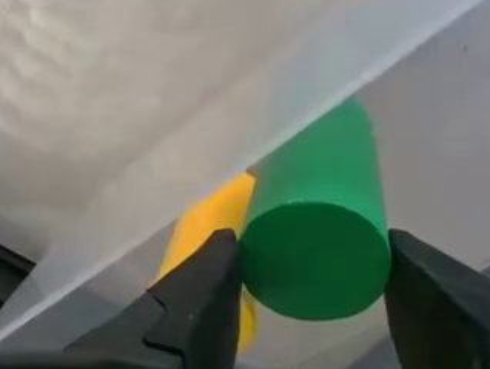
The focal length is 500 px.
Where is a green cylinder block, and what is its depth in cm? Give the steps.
Position in the image: (315, 232)
Opposite edges: (246, 221), (382, 204)
Size in pixels = sqrt((382 - 246)^2 + (221 - 204)^2) = 137 px
Physical size ≈ 2.6 cm
Distance = focal length * physical size / size in pixels = 500 * 2.6 / 137 = 9.5 cm
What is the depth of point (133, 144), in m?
0.184
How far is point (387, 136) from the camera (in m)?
0.177
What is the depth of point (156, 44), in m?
0.165
